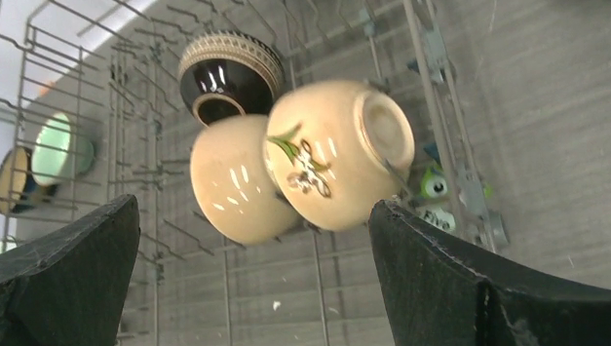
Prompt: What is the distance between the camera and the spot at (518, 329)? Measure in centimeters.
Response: 6.9 cm.

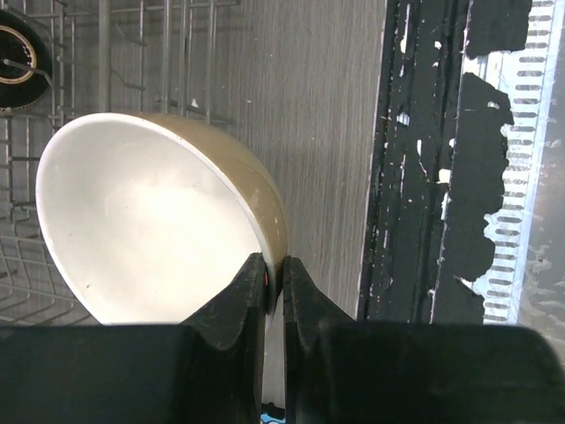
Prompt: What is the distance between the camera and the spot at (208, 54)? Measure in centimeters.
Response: 39.6 cm.

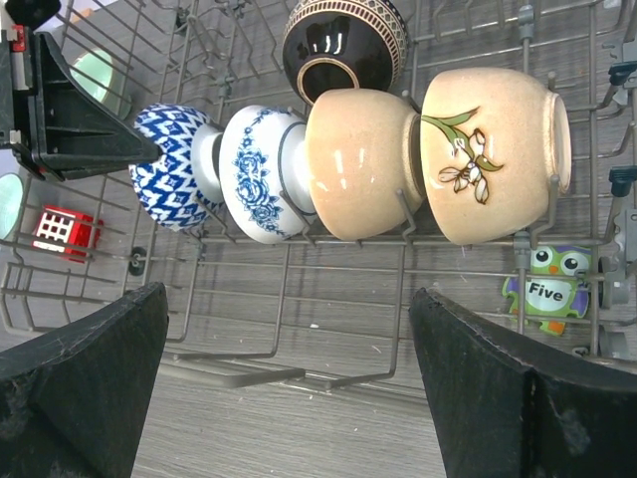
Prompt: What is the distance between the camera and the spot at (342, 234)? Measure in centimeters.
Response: 31.2 cm.

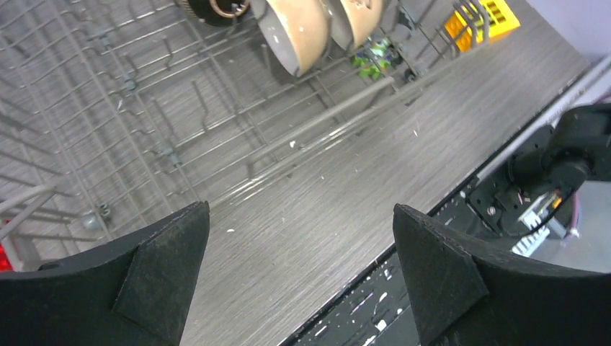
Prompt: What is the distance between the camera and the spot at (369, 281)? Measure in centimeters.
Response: 40.1 cm.

